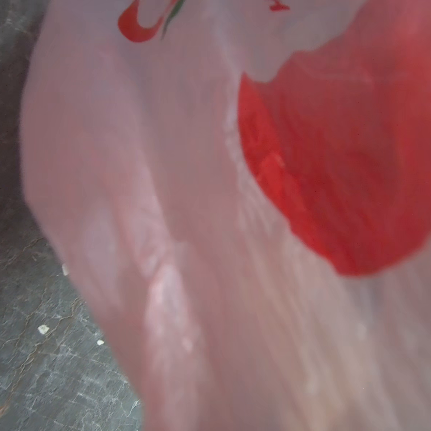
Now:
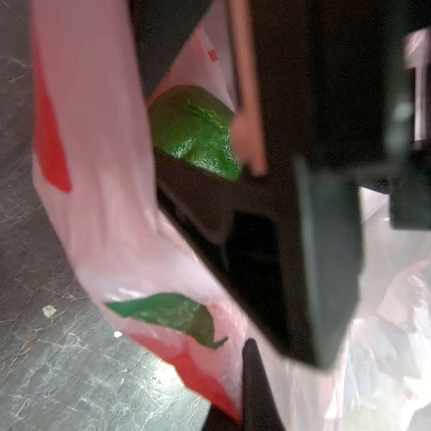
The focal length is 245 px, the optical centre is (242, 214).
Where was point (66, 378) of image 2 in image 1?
[64, 379]
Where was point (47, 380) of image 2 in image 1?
[50, 381]
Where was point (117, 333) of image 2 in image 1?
[99, 342]
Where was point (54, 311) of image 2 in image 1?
[47, 329]
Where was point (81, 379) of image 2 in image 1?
[76, 379]
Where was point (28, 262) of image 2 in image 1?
[21, 293]
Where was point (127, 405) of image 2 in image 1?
[115, 397]
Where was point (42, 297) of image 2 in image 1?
[36, 319]
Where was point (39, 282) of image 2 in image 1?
[33, 308]
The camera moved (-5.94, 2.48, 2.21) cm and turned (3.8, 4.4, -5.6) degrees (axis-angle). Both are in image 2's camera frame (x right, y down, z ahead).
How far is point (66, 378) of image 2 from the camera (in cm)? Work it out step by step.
Match in image 1: (64, 379)
Lens distortion: small, but non-square pixels can throw off triangulation
Depth by eye ≈ 15.8 cm
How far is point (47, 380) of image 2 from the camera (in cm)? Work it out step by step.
Match in image 1: (50, 381)
Lens distortion: small, but non-square pixels can throw off triangulation
Depth by eye ≈ 15.5 cm
